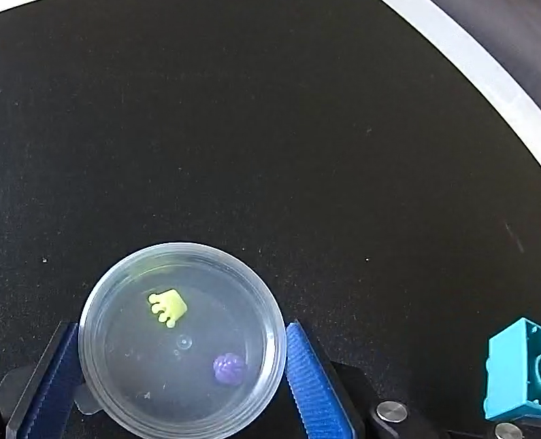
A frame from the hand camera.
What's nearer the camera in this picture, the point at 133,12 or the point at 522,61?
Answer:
the point at 133,12
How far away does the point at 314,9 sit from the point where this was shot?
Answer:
277 mm
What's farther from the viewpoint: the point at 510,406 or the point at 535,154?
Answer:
the point at 535,154
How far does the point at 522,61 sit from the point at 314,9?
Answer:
338 mm
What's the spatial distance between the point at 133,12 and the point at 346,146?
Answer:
151 mm
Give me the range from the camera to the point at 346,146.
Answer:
211 mm
